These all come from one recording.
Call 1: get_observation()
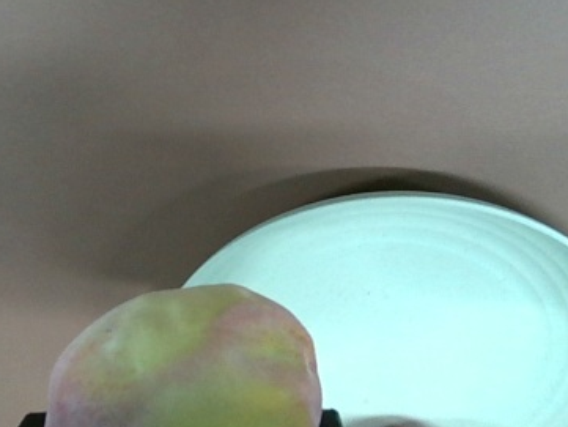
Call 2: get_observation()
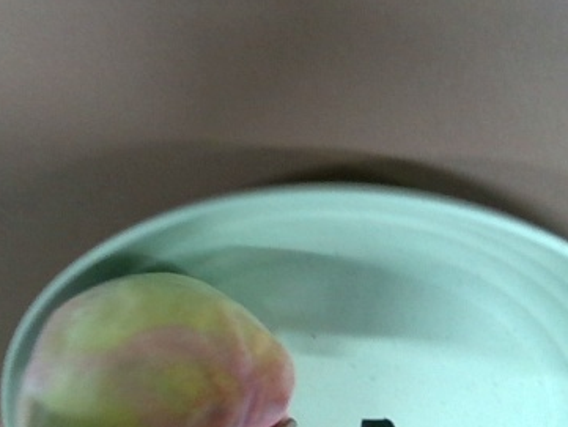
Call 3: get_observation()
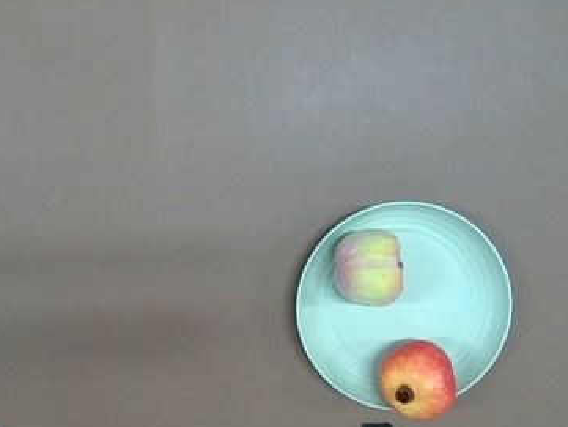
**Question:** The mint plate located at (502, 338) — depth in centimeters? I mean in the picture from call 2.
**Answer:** about 18.2 centimetres

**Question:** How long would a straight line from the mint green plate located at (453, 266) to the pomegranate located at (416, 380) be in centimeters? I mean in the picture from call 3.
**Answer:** about 12.7 centimetres

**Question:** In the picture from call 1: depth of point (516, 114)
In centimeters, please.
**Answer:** about 23.6 centimetres

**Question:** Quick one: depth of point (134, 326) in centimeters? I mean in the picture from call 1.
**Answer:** about 13.2 centimetres

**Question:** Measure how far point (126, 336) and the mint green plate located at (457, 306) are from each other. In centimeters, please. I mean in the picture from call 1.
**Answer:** about 18.8 centimetres

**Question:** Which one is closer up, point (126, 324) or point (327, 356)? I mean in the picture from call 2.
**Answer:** point (126, 324)

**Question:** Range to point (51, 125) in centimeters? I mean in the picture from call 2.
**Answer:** about 16.6 centimetres

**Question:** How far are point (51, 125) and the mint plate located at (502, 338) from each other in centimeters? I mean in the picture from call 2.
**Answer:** about 14.3 centimetres

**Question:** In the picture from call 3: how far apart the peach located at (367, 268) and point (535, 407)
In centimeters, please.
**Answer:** about 27.0 centimetres

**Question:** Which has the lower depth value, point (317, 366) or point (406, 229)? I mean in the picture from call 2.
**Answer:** point (406, 229)

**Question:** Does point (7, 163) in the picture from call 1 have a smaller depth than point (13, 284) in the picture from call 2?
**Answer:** no

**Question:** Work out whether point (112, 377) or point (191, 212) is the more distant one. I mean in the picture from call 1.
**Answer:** point (191, 212)

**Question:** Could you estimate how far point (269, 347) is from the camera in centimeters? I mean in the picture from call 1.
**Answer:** about 13.3 centimetres

